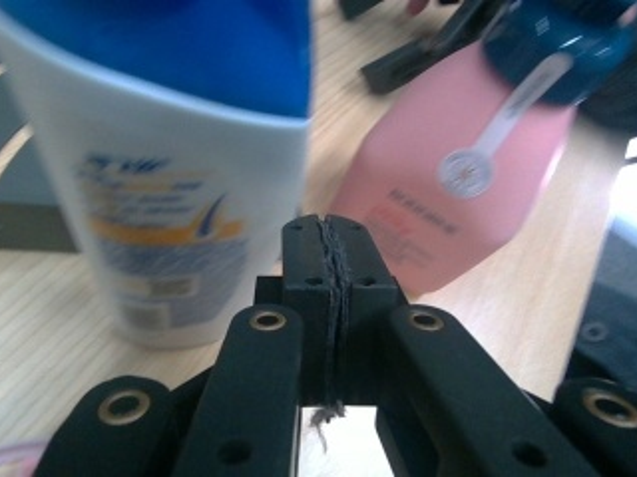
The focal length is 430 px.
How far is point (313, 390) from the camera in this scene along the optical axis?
84 millimetres

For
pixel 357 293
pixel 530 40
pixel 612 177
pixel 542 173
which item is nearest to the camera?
pixel 357 293

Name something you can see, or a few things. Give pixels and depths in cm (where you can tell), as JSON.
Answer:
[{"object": "white bottle", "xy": [166, 199]}, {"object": "blue cap", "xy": [552, 46], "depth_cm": 13.1}]

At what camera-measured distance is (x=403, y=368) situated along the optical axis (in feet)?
0.226

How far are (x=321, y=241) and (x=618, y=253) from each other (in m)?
1.353

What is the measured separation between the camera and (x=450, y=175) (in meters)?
0.159

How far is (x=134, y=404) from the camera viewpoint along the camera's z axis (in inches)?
2.32

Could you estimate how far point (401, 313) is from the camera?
0.256ft

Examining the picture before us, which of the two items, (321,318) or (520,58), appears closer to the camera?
(321,318)

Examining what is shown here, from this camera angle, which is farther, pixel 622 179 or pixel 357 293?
pixel 622 179

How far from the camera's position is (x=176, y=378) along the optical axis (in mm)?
175

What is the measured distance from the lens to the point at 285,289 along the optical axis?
0.265ft

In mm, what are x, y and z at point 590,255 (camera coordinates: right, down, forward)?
(164, 10, 276)

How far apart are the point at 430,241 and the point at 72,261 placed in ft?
0.516

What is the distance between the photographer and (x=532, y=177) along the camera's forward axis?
0.157 m

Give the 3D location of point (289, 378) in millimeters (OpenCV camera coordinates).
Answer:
(-4, 20, 60)

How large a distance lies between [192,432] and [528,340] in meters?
0.222

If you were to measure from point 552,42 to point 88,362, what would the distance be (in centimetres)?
19.7
